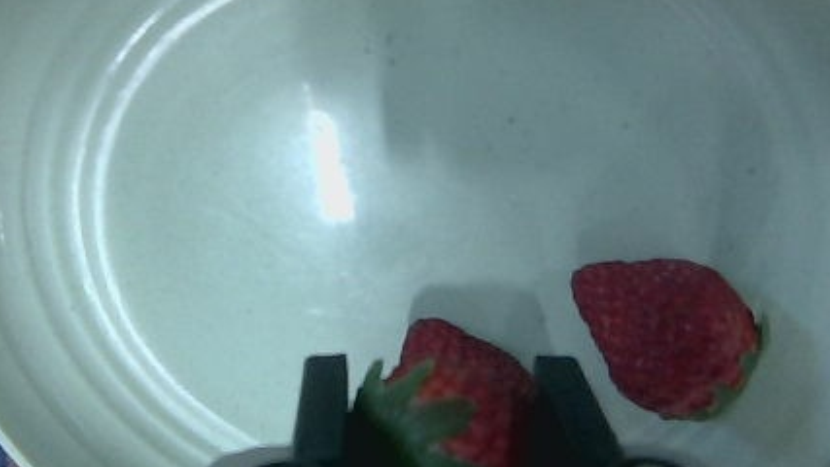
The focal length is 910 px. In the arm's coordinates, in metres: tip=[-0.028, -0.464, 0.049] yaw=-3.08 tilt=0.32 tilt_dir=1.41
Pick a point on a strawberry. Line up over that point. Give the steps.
Strawberry: pixel (457, 452)
Going straight down, the gripper lands at: (444, 411)
Offset right in the picture ≈ 0.002 m
Offset up in the picture ≈ 0.016 m, ignoring height (the point only appears below the landing spot because of the viewpoint)
Picture right, in the arm's axes = (cos(yaw), sin(yaw)) = (cos(-3.08), sin(-3.08)) = (-0.998, -0.062)
Picture up, in the arm's axes = (-sin(yaw), cos(yaw)) = (0.062, -0.998)
Move = offset right * picture right + offset up * picture up = 0.002 * (-0.998, -0.062) + 0.016 * (0.062, -0.998) = (-0.001, -0.016) m
New position = tip + move = (-0.028, -0.464) + (-0.001, -0.016) = (-0.029, -0.480) m
Length of the move = sqrt((-0.001)^2 + (-0.016)^2) = 0.016 m
Already lined up (within 0.02 m)? 0.016 < 0.02, so yes
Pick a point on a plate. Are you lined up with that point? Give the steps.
Plate: pixel (129, 215)
Going straight down, the gripper lands at: (444, 411)
Offset right in the picture ≈ -0.068 m
Offset up in the picture ≈ 0.013 m
Picture right, in the arm's axes = (cos(yaw), sin(yaw)) = (cos(-3.08), sin(-3.08)) = (-0.998, -0.062)
Picture up, in the arm's axes = (-sin(yaw), cos(yaw)) = (0.062, -0.998)
Move = offset right * picture right + offset up * picture up = -0.068 * (-0.998, -0.062) + 0.013 * (0.062, -0.998) = (0.069, -0.009) m
New position = tip + move = (-0.028, -0.464) + (0.069, -0.009) = (0.041, -0.473) m
Length of the move = sqrt(0.069^2 + (-0.009)^2) = 0.070 m
Lined up (within 0.02 m)? 0.070 >= 0.02, so no
